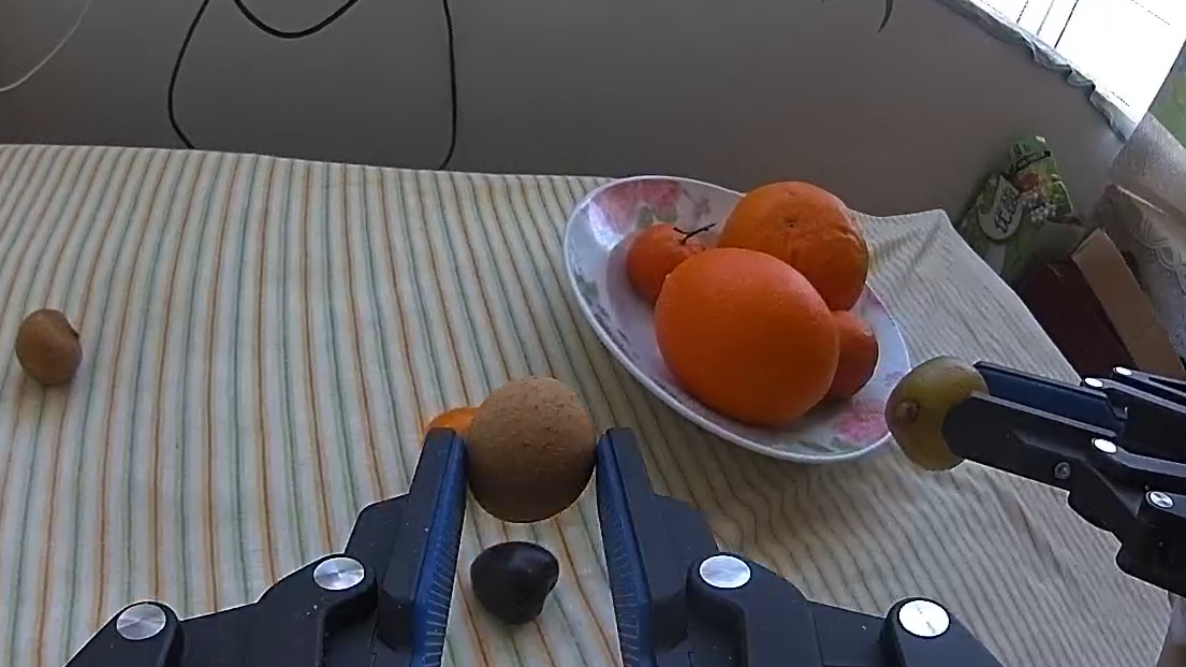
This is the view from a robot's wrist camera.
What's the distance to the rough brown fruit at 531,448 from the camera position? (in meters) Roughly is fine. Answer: about 0.12 m
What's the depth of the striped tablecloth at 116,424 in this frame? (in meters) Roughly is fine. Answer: about 0.19 m
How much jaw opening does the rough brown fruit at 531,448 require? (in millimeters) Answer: about 24 mm
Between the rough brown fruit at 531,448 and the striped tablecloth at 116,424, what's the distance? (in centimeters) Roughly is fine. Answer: about 16 cm
